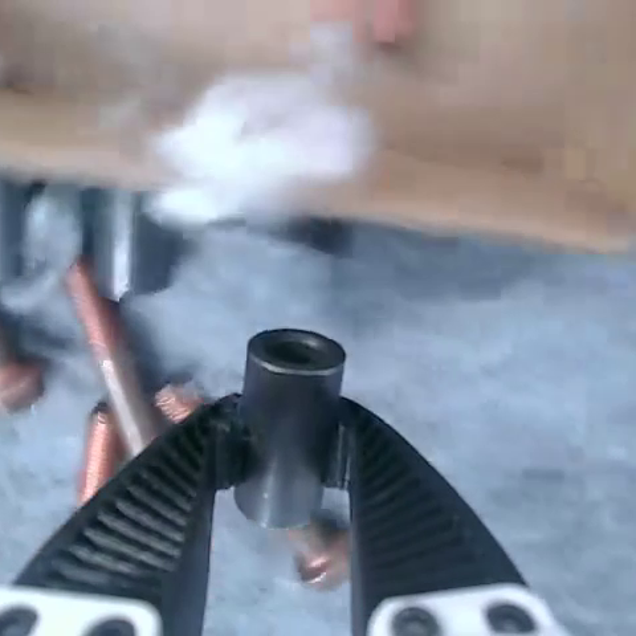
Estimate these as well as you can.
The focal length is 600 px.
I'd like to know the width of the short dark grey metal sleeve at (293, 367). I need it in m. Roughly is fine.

Maybe 0.02 m.

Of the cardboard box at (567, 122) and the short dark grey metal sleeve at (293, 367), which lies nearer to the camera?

I'd say the short dark grey metal sleeve.

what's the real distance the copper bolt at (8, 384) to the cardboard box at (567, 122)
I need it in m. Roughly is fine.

I'd say 0.15 m.

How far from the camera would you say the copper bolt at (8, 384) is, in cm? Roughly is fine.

That's 16 cm.

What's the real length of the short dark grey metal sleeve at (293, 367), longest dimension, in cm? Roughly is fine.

About 4 cm.

